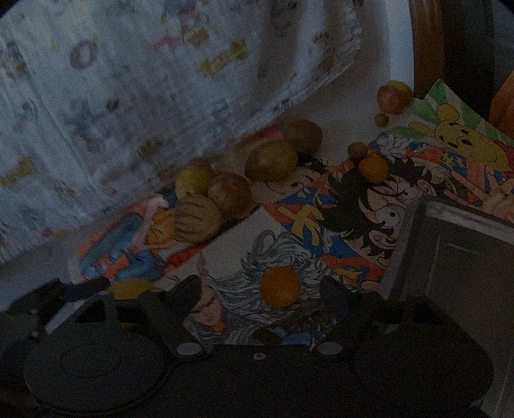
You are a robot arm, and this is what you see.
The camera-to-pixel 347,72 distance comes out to 38.4cm.
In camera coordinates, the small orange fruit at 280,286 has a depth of 18.4cm.
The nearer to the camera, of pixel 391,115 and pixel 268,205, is pixel 268,205.
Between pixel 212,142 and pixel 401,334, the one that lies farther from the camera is pixel 212,142.
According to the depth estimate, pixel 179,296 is 10.3cm from the camera.
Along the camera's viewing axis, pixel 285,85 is 32.5cm out.
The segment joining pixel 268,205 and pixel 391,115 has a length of 35.3cm.
